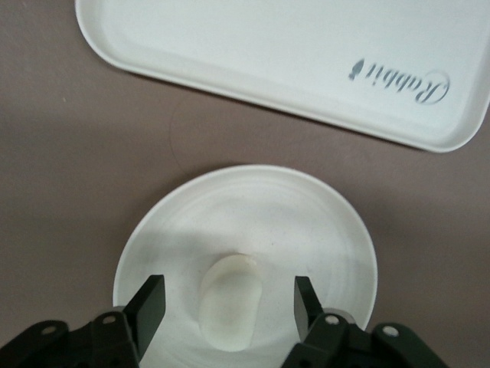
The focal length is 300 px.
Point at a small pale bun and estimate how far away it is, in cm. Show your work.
Pixel: (230, 303)
Edge pixels: (200, 295), (257, 308)
Size in the image = √((257 - 200)² + (308 - 295)²) = 58 px
True size ≈ 4.0 cm
Distance = focal length · true size / size in the image = 300 · 4.0 / 58 = 20.7 cm
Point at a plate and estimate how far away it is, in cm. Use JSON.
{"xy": [321, 222], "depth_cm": 22.3}
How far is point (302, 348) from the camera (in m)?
0.09
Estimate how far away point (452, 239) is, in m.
0.26
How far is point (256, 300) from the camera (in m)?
0.20
